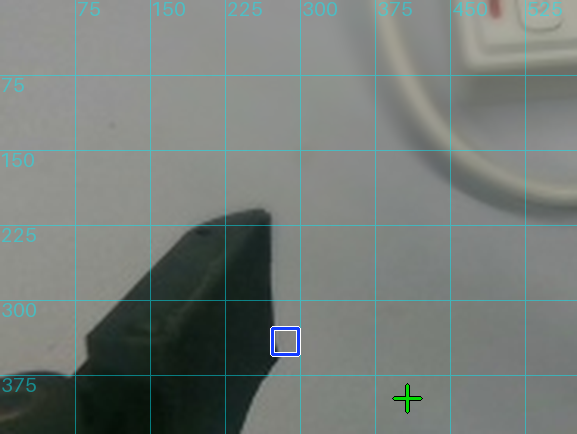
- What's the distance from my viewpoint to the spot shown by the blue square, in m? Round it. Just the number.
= 0.21
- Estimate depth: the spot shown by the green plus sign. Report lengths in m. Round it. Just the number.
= 0.20
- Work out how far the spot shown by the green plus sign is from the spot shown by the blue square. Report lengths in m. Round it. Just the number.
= 0.04
